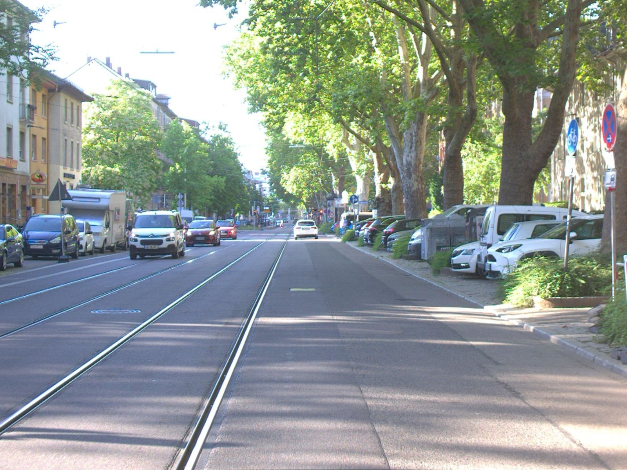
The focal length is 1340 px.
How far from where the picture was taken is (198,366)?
13.7 meters

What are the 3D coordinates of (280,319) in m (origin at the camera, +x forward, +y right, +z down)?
(19.88, -0.48, 1.25)

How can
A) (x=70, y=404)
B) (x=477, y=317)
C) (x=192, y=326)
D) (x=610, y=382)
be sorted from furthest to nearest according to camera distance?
(x=477, y=317) > (x=192, y=326) > (x=610, y=382) > (x=70, y=404)

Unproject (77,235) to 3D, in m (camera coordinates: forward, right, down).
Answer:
(48.26, -8.49, 0.01)

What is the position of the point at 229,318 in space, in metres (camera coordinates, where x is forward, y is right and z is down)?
(20.12, -1.26, 1.24)

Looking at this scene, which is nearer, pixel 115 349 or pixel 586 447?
pixel 586 447

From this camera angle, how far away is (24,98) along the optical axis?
76163 millimetres

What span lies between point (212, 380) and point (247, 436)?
10.5 feet

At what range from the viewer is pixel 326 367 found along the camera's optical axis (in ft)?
44.5

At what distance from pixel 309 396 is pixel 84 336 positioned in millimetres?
6148

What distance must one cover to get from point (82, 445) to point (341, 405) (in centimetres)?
260

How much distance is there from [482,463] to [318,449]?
43.8 inches

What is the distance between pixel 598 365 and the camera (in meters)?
14.7

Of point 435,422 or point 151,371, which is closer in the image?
point 435,422

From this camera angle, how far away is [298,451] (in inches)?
344

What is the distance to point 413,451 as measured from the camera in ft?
28.9

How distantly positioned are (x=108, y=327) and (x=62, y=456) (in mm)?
9974

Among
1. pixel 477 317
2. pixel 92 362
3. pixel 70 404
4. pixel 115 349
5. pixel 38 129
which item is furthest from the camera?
pixel 38 129

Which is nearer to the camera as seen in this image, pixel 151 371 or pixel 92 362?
pixel 151 371

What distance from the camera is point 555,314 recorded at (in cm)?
2129

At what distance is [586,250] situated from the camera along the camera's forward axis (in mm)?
25847

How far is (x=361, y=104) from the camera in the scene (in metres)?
74.0

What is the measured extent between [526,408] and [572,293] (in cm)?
1124
